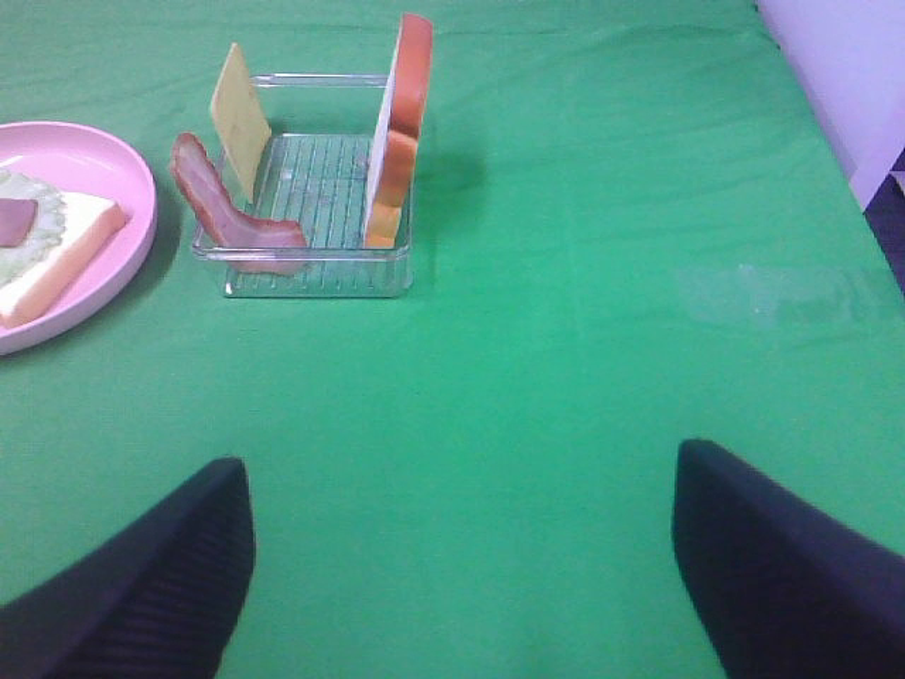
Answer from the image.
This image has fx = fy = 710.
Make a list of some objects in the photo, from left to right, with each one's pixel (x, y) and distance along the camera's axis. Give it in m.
- pink round tray: [67, 156], 0.527 m
- white bread slice: [91, 221], 0.471 m

